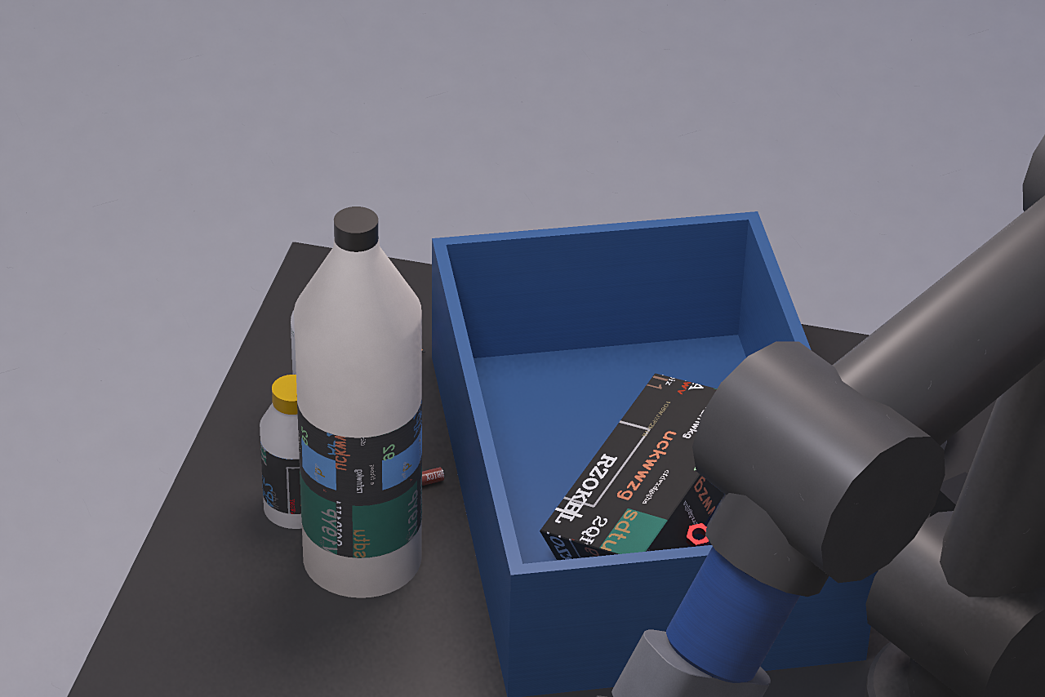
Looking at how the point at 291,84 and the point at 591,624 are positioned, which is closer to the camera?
the point at 591,624

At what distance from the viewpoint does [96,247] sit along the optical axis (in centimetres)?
336.7

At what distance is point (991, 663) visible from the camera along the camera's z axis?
1.84 m

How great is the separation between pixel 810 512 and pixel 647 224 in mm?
650

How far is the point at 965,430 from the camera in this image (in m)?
2.22

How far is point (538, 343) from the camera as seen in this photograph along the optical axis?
227.2 centimetres

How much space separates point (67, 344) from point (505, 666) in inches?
53.65

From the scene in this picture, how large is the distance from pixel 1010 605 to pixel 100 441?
4.831 ft

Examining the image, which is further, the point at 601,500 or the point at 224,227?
the point at 224,227

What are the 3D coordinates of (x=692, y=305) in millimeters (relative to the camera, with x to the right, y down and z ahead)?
(137, -34, 2274)

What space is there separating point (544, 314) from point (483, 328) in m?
0.05

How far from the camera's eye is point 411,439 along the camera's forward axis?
6.530 feet

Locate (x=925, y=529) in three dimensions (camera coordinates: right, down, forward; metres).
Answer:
(0.271, 0.122, 1.905)

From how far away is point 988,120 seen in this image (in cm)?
361.4

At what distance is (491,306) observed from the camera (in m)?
2.24

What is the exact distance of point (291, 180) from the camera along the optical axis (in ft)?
11.42
